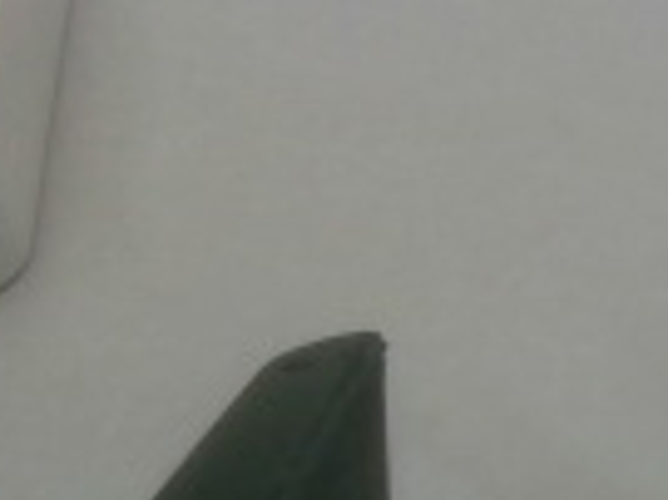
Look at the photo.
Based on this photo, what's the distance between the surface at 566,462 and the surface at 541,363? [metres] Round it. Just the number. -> 0.02
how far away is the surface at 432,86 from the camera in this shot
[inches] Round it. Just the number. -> 9
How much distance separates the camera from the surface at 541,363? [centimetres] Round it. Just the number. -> 18
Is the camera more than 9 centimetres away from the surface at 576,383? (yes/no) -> Yes
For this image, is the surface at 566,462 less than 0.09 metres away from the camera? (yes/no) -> No
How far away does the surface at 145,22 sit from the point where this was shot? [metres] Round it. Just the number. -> 0.28
